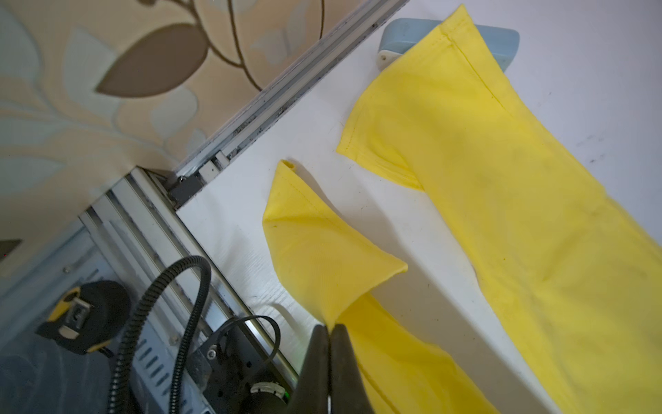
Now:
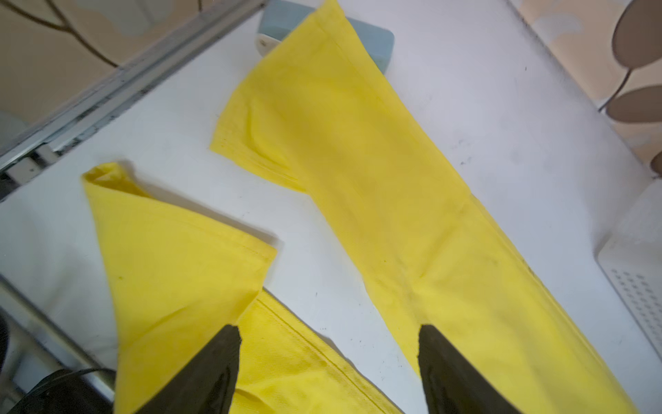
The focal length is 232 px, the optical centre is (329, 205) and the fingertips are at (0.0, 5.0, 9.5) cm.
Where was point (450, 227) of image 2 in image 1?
[579, 231]
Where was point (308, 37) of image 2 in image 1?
[431, 47]
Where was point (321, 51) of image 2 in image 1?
[441, 59]
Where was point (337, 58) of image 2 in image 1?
[457, 62]
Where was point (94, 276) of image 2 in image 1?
[252, 250]
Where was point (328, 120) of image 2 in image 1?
[442, 122]
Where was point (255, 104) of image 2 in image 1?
[376, 112]
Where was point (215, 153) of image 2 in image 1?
[340, 155]
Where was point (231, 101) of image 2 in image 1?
[354, 111]
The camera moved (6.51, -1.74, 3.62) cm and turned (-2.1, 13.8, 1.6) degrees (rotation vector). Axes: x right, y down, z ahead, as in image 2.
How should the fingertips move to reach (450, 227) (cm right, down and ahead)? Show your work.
In image 1: (579, 231)
Lens distortion: small
Without the rotation = (579, 231) rotated by (2.1, -13.8, -1.6) degrees = (482, 213)
Parallax in x = 482 - 450 = 32 px
Pixels from centre = 482 - 329 = 153 px
Depth = (focal length · move right - pixels from centre · move ahead) / parallax = (232 · 6.51 - 153 · 3.62) / 32 = (1510.32 - 553.86) / 32 = 956.46 / 32 = 29.9 cm
Right of the camera ≈ 15.5 cm
Down from the camera ≈ 2.7 cm
From the fingertips = (right, down, depth) - fingertips = (15.5, 2.7, 29.9) - (0.0, 5.0, 9.5) = (15.5, -2.3, 20.4) cm
Between the fingers? no
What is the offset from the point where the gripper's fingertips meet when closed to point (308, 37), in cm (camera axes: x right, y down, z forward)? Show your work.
In image 1: (431, 47)
Lens distortion: small
Without the rotation = (431, 47) rotated by (2.1, -13.8, -1.6) degrees = (367, 44)
Parallax in x = 367 - 308 = 59 px
Pixels from centre = 367 - 329 = 38 px
Depth = (focal length · move right - pixels from centre · move ahead) / parallax = (232 · 6.51 - 38 · 3.62) / 59 = (1510.32 - 137.56) / 59 = 1372.76 / 59 = 23.3 cm
Right of the camera ≈ -2.1 cm
Down from the camera ≈ -15.9 cm
From the fingertips = (right, down, depth) - fingertips = (-2.1, -15.9, 23.3) - (0.0, 5.0, 9.5) = (-2.1, -20.9, 13.8) cm
Between the fingers? no
